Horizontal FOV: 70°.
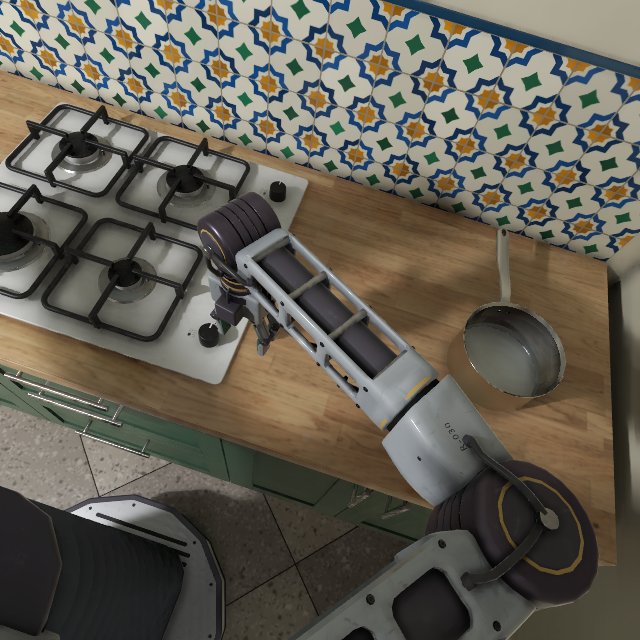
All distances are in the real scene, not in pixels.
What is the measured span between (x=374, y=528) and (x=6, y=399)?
115.4cm

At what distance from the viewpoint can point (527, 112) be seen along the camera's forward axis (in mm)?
798

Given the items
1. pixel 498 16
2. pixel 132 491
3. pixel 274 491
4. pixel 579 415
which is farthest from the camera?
pixel 132 491

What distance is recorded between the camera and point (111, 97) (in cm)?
103.8

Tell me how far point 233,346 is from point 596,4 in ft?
2.443

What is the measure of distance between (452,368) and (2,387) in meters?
1.109

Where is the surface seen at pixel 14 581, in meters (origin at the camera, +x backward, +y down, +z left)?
(-0.395, 0.225, 0.263)

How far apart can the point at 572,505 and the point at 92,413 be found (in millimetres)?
867

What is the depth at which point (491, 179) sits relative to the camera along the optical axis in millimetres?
931

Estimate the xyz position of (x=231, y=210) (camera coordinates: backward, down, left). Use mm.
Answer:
(-498, -119, 96)

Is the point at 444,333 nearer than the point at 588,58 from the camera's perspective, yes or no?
No

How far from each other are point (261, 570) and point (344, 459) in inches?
36.56

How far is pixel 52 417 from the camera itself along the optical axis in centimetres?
134.7

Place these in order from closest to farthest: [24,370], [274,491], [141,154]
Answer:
1. [24,370]
2. [141,154]
3. [274,491]

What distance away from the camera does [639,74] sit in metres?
0.700

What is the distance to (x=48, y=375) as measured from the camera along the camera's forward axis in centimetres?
74.3

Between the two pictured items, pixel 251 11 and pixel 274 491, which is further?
pixel 274 491

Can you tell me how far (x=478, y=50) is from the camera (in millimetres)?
738

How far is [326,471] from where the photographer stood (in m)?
0.746

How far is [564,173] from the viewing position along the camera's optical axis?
87.4 cm

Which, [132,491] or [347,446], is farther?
[132,491]

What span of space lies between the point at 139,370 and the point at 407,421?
1.722ft

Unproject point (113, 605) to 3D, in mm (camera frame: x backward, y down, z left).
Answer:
(-605, 376, 272)
